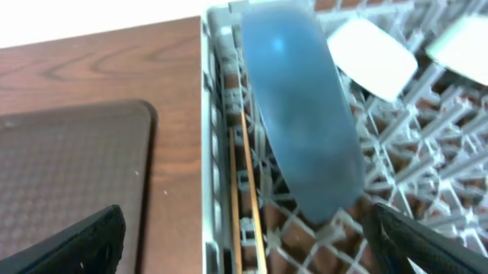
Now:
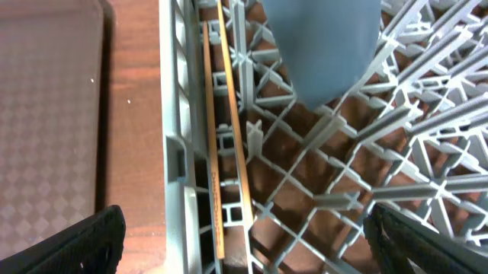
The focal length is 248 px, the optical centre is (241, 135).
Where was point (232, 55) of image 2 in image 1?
[253, 157]
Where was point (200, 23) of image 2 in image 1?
[226, 128]
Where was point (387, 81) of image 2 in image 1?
[386, 180]
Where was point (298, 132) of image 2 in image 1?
[310, 227]
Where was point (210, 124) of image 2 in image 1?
[234, 219]
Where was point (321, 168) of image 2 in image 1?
[332, 262]
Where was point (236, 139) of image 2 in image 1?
[257, 233]
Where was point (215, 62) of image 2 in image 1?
[239, 162]
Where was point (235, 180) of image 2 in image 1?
[256, 270]
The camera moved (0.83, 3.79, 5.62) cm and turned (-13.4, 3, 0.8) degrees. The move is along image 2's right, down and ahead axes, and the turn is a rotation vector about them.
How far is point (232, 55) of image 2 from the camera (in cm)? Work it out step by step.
In image 1: (253, 157)
Lens distortion: small
Corrected for the turn = (253, 157) rotated by (13.4, -3, -0.8) degrees = (240, 99)
Shift in y = 99 − 55 = 44 px
Pixels from centre = 99 − 135 = -36 px
Depth = (focal length × move down − pixels from centre × move ahead) / shift = (248 × 3.79 − (-36) × 5.62) / 44 = (939.92 − (-202.32)) / 44 = 1142.24 / 44 = 26.0 cm
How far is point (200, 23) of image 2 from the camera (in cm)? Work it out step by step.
In image 1: (226, 128)
Lens distortion: small
Corrected for the turn = (226, 128) rotated by (13.4, -3, -0.8) degrees = (212, 69)
Shift in y = 69 − 23 = 46 px
Pixels from centre = 69 − 135 = -66 px
Depth = (focal length × move down − pixels from centre × move ahead) / shift = (248 × 3.79 − (-66) × 5.62) / 46 = (939.92 − (-370.92)) / 46 = 1310.84 / 46 = 28.5 cm
